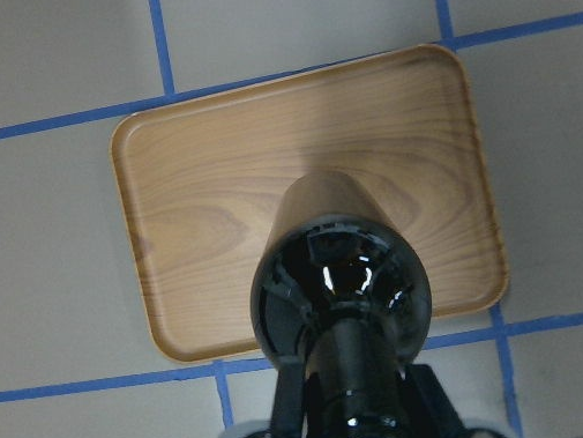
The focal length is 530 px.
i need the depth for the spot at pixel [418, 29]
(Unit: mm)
roughly 430 mm
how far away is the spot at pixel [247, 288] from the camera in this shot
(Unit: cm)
roughly 46.4 cm
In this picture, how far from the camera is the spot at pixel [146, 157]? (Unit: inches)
roughly 18.5 in
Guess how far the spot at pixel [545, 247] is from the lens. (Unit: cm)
roughly 42.8 cm
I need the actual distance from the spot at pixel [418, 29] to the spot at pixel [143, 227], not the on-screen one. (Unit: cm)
roughly 28.8 cm
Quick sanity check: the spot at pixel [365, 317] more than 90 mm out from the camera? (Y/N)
Y
